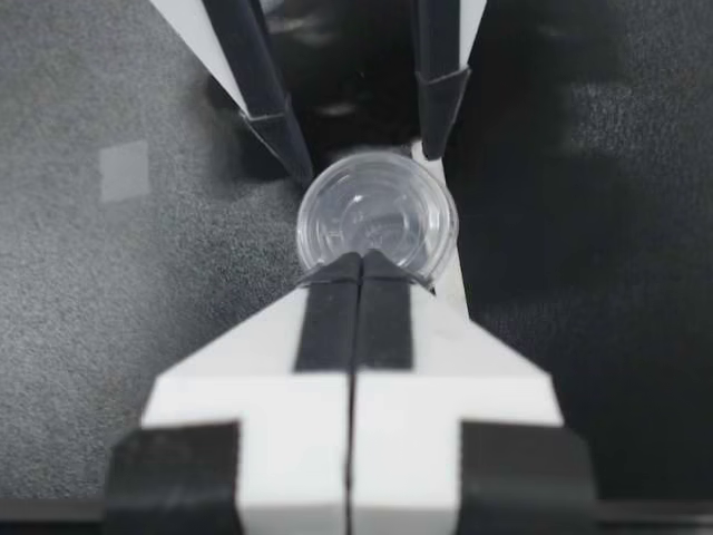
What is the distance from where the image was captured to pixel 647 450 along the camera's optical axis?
203mm

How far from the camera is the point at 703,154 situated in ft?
0.721

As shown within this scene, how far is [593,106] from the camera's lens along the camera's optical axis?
0.229m

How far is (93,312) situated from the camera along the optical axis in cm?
24.7

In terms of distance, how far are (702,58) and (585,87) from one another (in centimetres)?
3.7

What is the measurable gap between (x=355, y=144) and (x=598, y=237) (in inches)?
3.35

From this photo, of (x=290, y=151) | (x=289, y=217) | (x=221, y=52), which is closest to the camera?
(x=221, y=52)

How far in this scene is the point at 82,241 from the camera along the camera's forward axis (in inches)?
9.99

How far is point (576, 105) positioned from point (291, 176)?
9.7 centimetres

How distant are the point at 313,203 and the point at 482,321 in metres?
0.067

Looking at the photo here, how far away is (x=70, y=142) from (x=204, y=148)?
0.176 feet

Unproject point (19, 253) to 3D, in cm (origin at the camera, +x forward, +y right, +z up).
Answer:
(25.7, -12.1, 0.9)

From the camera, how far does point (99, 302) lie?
0.247m

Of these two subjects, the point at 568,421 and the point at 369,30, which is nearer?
the point at 568,421

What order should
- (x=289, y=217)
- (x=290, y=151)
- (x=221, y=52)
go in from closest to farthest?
(x=221, y=52), (x=290, y=151), (x=289, y=217)

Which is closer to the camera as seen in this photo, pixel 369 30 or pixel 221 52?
pixel 221 52

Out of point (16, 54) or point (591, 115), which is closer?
point (591, 115)

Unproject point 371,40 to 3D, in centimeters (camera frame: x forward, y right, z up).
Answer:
(25.0, 0.6, 8.4)

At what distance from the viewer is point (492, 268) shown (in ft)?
0.733

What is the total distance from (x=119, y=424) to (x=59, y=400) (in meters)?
0.024

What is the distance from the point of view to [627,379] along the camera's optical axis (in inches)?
8.22

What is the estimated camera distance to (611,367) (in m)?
0.210

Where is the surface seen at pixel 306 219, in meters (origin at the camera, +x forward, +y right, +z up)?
(0.193, -0.013, 0.016)
